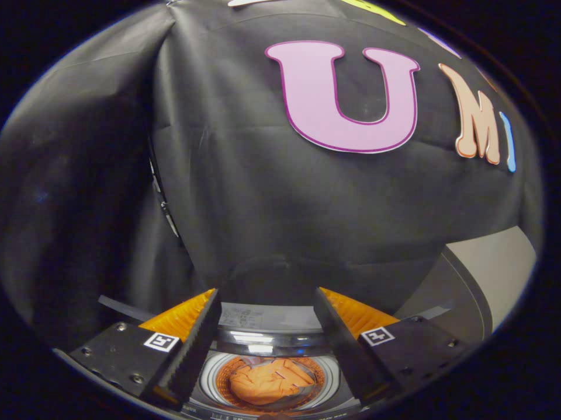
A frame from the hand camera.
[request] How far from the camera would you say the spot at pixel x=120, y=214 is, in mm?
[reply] 226 mm.
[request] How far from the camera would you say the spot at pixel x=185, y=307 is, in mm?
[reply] 102 mm.
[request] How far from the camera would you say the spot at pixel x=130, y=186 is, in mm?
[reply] 240 mm.
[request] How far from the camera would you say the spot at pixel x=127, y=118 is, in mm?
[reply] 187 mm.
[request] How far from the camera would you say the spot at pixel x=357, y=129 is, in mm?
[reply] 259 mm.
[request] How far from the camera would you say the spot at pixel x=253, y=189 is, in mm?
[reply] 319 mm.
